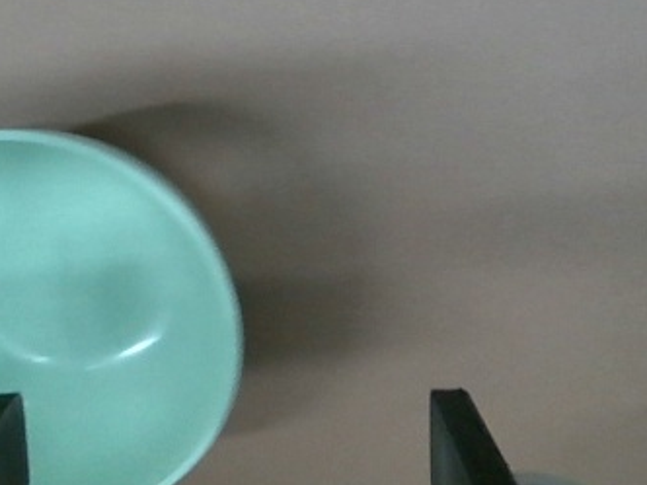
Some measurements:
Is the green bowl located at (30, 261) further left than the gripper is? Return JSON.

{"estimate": true}

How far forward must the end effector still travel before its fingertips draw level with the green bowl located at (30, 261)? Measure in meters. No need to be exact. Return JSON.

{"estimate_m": 0.11}

